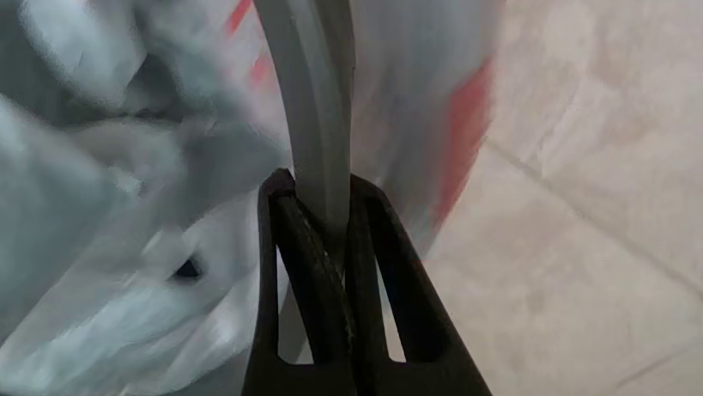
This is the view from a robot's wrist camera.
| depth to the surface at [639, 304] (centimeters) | 45.8 |
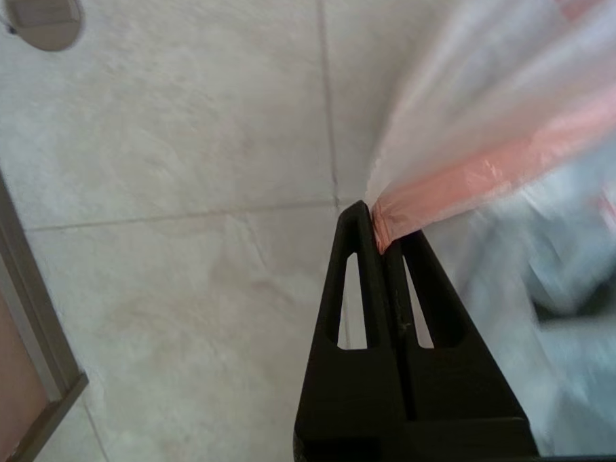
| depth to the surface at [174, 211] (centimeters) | 43.7 |
